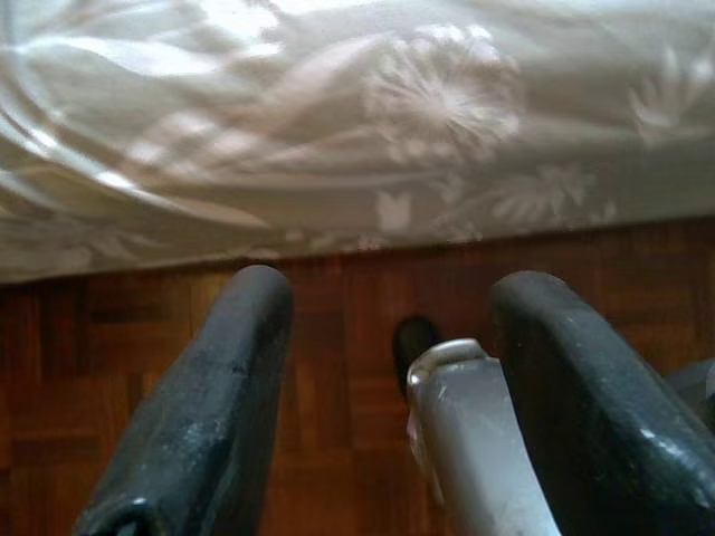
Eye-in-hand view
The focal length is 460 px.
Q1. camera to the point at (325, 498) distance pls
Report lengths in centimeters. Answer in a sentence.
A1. The point at (325, 498) sits about 65.6 centimetres away.

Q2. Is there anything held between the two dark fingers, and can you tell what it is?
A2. A silvery object sits between the fingers, right beside the right-hand one, but it isn't clear whether it is being gripped or what it is.

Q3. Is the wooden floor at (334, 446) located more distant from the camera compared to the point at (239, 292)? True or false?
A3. True.

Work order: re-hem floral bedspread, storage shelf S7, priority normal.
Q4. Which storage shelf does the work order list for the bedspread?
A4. The work order lists storage shelf S7.

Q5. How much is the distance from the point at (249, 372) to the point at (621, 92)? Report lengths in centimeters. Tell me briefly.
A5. Around 26.8 centimetres.

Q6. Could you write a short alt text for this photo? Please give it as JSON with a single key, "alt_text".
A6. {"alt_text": "Two dark gripper fingers and a silvery object above a parquet floor, beside shiny pale fabric with a floral pattern."}

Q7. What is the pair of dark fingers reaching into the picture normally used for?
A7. They are normally used for gripping and picking things up.

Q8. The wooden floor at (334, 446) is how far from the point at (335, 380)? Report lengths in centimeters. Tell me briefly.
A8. approx 9.6 centimetres

